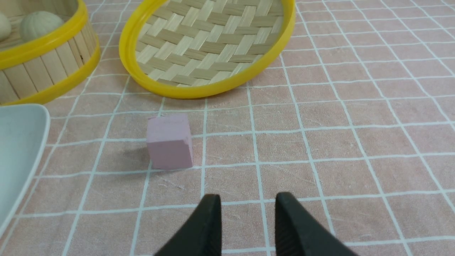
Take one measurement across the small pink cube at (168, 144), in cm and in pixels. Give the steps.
True size ~ 4.8 cm
Edge pixels: (166, 115), (171, 169)
Size in pixels = sqrt((171 - 166)**2 + (169 - 115)**2) = 54 px
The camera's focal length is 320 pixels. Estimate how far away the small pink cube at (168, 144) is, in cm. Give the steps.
Distance from the camera = focal length * true size / size in pixels = 320 * 4.8 / 54 = 28.4 cm
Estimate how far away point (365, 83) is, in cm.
36.8
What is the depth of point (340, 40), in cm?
44.3
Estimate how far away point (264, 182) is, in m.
0.271
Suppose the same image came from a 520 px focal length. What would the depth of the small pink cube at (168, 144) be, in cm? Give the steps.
Distance from the camera = focal length * true size / size in pixels = 520 * 4.8 / 54 = 46.2 cm
